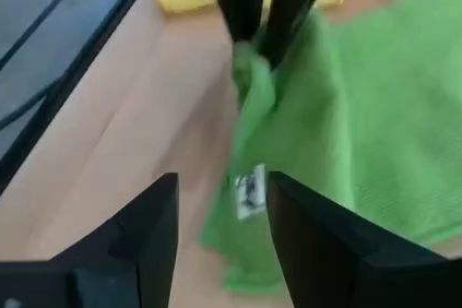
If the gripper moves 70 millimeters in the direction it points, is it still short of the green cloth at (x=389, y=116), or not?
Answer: Yes.
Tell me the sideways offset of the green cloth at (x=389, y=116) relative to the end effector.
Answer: 4.1 inches right, roughly.
